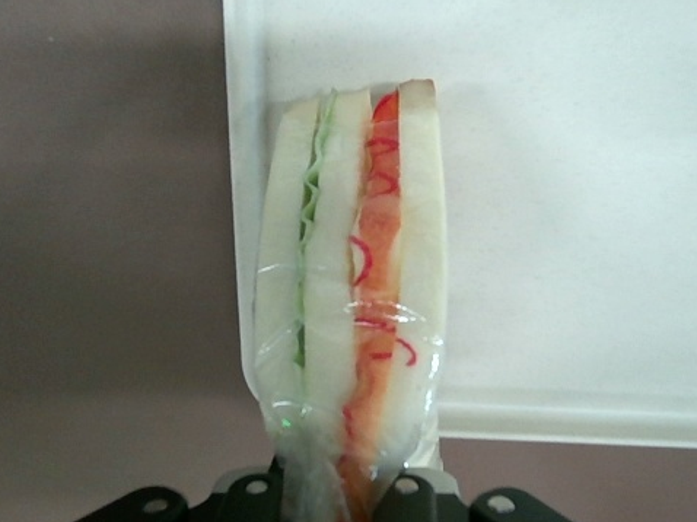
For this image, is the camera closer to the plastic-wrapped sandwich at (352, 254) or not, when compared with the spot at (343, 137)? Format: JSON
=> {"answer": true}
What's the distance between the spot at (89, 499) and the plastic-wrapped sandwich at (352, 254)? Give it in cm. Format: JSON
=> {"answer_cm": 23.5}
What's the camera's distance to the spot at (177, 273)? Give it in cm. Format: JSON
=> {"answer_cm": 23.4}
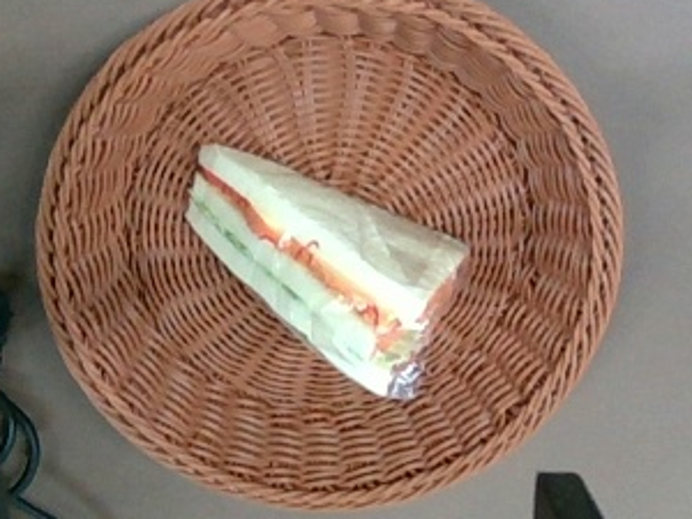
For this image, is the camera closer to the sandwich at (321, 261) or not, when compared with the basket at (111, 303)? Format: JSON
=> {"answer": true}
What's the distance between the spot at (169, 326) and the sandwich at (321, 261)? Give it in cm. Format: JSON
=> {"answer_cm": 14.0}
What's the camera's distance to the spot at (510, 86)? Give it in cm. Format: JSON
=> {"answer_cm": 43.3}
